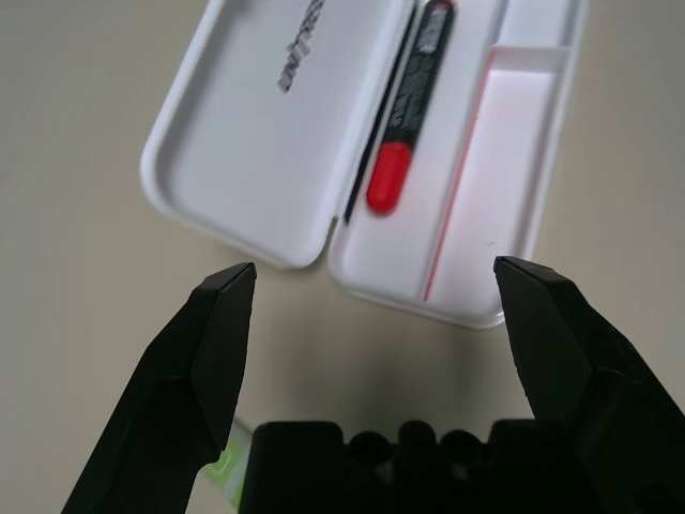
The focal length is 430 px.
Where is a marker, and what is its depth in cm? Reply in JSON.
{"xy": [410, 106], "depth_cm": 21.0}
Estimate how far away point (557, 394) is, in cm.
8.7
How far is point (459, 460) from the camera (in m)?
0.06
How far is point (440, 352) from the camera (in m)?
0.18
